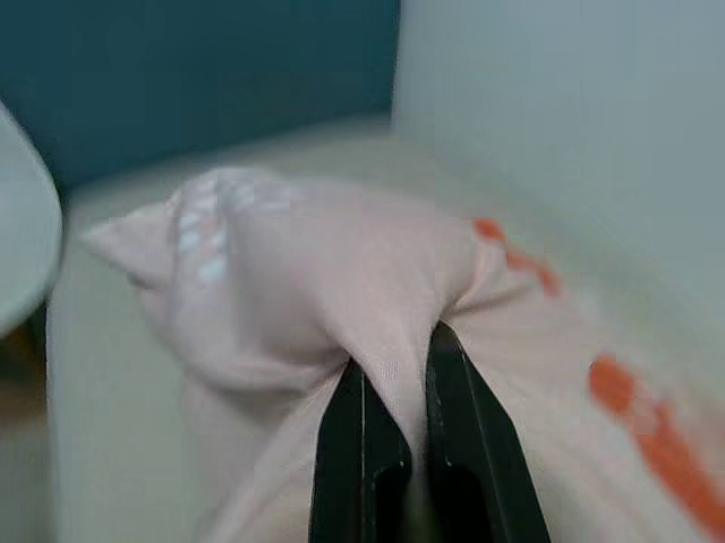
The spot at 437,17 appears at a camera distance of 933 millimetres.
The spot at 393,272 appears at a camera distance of 101 millimetres.
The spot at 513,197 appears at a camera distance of 886 millimetres.
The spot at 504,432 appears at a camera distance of 70 millimetres.
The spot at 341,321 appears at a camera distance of 87 millimetres.
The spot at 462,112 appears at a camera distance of 936 millimetres.
